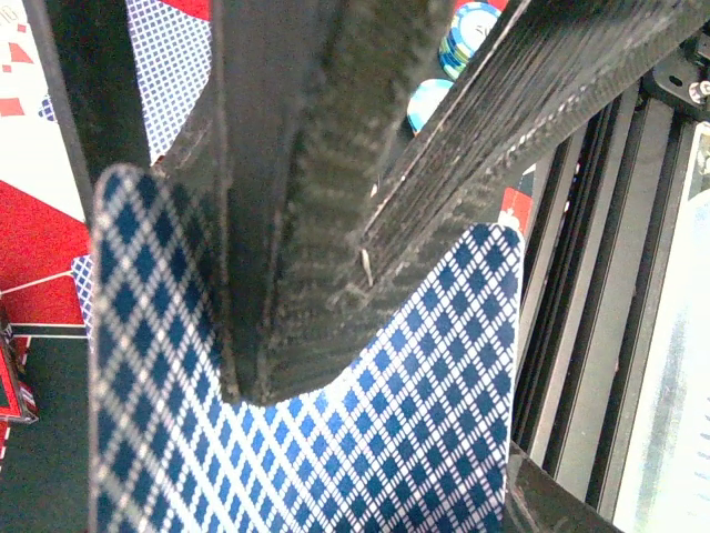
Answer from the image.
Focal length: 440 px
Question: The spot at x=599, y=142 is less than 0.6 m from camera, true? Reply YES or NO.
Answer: YES.

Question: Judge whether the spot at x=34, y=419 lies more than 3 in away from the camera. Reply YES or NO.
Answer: YES.

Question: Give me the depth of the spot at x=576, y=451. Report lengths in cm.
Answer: 23.5 cm.

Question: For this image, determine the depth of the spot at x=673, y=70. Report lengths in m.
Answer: 0.293 m.

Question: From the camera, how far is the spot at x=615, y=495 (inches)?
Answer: 9.2 in.

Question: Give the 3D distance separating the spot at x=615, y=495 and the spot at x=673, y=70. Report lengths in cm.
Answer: 27.6 cm.

